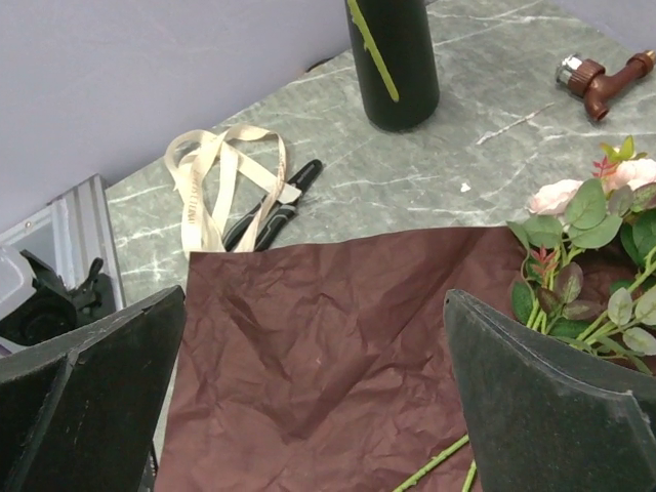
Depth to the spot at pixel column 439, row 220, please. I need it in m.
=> Maybe 0.499 m.
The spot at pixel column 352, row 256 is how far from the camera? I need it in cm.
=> Roughly 48.0 cm.
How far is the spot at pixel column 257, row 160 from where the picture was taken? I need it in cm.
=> Looks like 62.6 cm.
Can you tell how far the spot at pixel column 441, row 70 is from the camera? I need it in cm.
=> 61.1 cm from the camera.
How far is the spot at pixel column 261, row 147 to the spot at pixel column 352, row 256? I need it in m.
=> Somewhere around 0.250 m.
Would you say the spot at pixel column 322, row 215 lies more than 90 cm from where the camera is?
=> no
